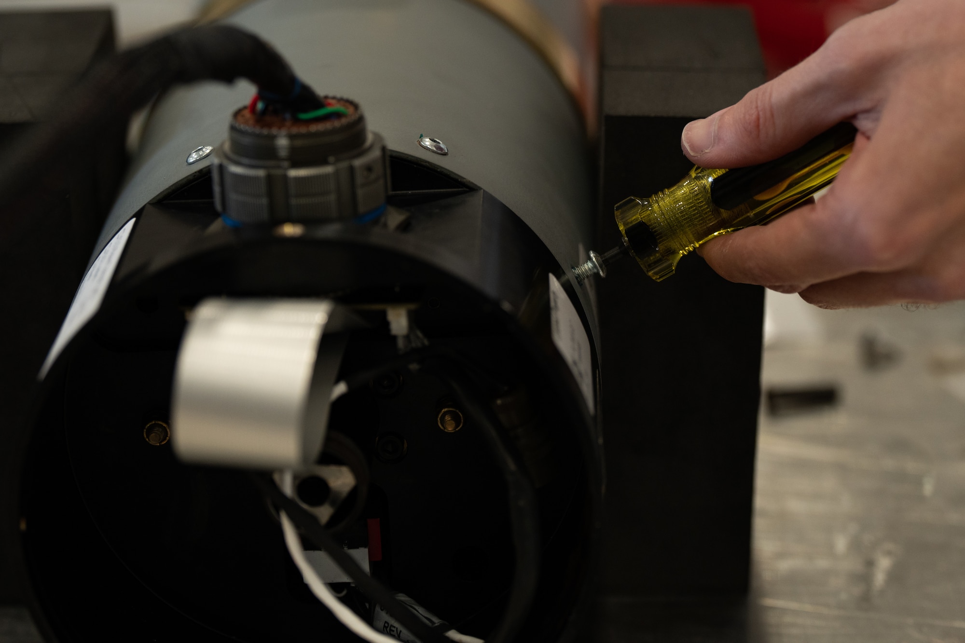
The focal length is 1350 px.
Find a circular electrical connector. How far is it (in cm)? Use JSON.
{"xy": [300, 169], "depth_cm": 39.5}
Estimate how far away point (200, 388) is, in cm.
36.8
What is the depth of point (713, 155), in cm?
46.3
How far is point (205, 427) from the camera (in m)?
0.37
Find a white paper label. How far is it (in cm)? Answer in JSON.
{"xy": [88, 294], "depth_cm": 40.8}
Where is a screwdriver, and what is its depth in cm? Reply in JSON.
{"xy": [720, 204], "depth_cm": 47.5}
